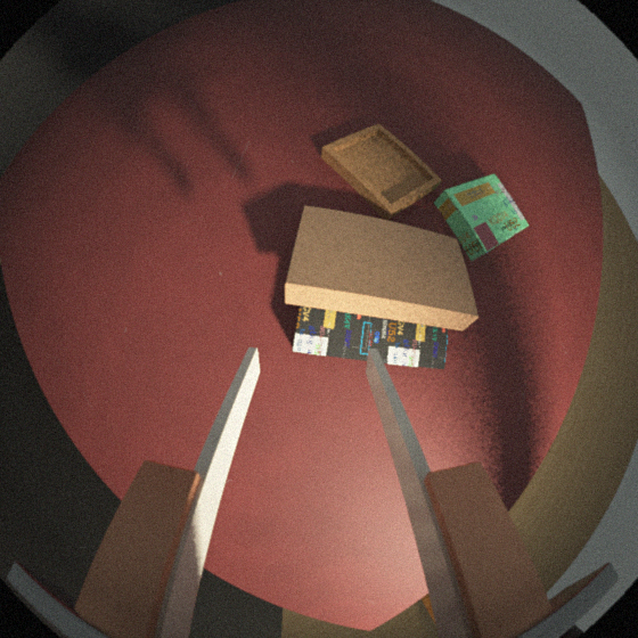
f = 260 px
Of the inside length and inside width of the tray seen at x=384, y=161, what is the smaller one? 6 centimetres
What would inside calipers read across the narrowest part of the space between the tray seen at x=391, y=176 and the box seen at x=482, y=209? 1 centimetre
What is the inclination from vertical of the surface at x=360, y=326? 90 deg
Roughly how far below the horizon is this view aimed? 82 deg
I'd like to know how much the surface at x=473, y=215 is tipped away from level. 1 deg
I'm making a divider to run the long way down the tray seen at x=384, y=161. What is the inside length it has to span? 7 centimetres
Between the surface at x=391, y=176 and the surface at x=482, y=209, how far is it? 9 centimetres
